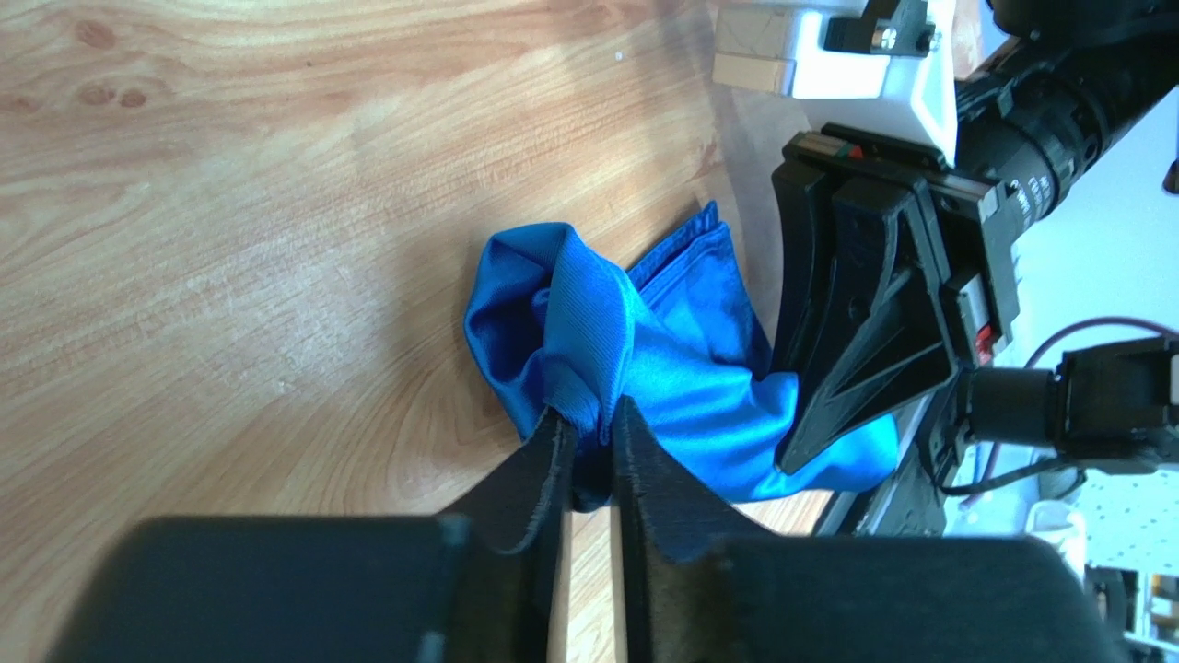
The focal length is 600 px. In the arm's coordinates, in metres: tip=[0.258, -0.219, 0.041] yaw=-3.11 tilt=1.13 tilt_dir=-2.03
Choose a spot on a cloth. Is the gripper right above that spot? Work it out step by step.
Cloth: pixel (591, 332)
Going straight down, the gripper lands at: (509, 405)
Offset right in the picture ≈ -0.005 m (measured in the arm's xy plane; from this camera angle, the point appears right of the landing spot)
Offset up in the picture ≈ 0.019 m
Picture right, in the arm's axes = (cos(yaw), sin(yaw)) = (cos(-3.11), sin(-3.11)) = (-1.000, -0.032)
Picture up, in the arm's axes = (-sin(yaw), cos(yaw)) = (0.032, -1.000)
Move = offset right × picture right + offset up × picture up = -0.005 × (-1.000, -0.032) + 0.019 × (0.032, -1.000) = (0.006, -0.019) m
Target = tip + move = (0.258, -0.219) + (0.006, -0.019) = (0.264, -0.238) m
Length of the move = √(0.006² + (-0.019)²) = 0.01992 m
Lined up (within 0.02 m)? 0.01992 < 0.02, so yes
